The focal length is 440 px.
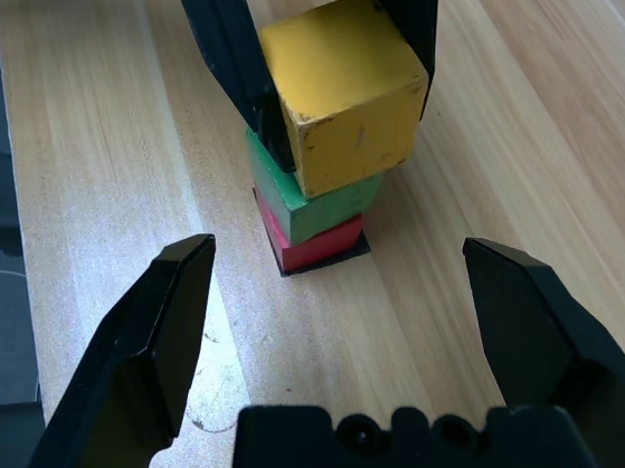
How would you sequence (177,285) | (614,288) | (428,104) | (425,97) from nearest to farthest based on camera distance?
(177,285), (425,97), (614,288), (428,104)

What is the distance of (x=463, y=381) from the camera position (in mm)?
210

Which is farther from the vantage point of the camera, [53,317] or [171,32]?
[171,32]

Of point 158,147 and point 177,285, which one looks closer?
point 177,285

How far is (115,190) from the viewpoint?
24.0cm

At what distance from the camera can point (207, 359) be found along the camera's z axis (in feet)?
0.685

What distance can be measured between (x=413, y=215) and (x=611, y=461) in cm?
17.2

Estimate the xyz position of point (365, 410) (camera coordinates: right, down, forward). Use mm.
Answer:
(24, 81, 203)

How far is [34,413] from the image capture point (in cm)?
30.6

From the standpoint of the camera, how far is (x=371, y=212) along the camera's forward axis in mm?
242

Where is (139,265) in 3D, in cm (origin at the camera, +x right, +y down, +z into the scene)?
(-8.9, 1.6, 22.5)

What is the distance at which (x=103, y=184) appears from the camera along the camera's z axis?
24.1cm

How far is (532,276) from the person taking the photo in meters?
0.099

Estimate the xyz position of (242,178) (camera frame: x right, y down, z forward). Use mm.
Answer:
(-39, -31, 246)

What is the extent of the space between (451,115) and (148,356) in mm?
239

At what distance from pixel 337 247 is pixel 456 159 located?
9.4cm

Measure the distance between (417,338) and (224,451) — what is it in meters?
0.103

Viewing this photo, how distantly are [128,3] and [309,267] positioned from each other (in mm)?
220

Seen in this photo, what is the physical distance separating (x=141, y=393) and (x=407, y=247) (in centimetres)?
17.4

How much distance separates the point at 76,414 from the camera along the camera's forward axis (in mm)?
68

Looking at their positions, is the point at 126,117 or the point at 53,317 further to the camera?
the point at 126,117

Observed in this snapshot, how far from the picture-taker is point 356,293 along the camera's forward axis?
8.82 inches

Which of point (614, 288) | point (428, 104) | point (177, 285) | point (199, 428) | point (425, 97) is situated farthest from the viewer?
point (428, 104)
